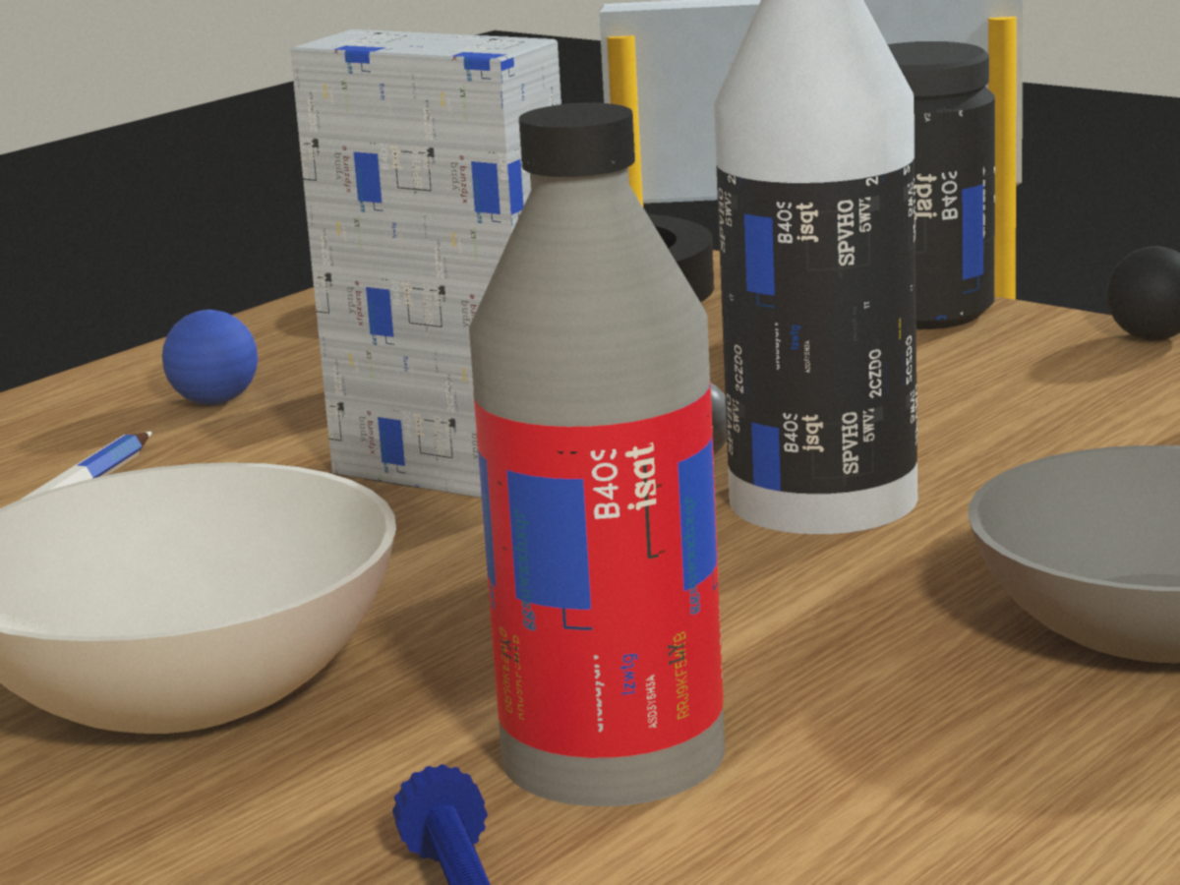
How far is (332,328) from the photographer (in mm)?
897

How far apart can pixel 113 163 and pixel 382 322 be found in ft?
16.46

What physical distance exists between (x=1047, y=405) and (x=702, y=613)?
1.102ft

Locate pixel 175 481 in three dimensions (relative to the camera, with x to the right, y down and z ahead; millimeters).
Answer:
(-137, 13, 794)

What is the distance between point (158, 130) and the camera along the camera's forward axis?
6084 mm

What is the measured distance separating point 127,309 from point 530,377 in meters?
4.03

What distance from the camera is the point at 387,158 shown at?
33.78 inches

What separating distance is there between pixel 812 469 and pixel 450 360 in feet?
0.46

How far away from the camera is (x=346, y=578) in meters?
0.70

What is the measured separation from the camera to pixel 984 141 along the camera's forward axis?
102.9 cm

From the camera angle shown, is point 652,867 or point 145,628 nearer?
point 652,867

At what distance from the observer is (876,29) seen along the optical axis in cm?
80.4

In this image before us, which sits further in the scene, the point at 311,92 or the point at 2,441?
the point at 2,441

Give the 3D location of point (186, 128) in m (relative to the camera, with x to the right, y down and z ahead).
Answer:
(-1.027, -0.799, 6.087)

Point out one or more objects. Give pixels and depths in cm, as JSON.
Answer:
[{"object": "bolt", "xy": [443, 821], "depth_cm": 62.2}, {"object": "ball", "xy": [1147, 293], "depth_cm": 99.7}]

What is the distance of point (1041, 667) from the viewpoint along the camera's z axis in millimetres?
726

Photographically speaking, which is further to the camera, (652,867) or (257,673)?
(257,673)

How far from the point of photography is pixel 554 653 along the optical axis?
647 millimetres
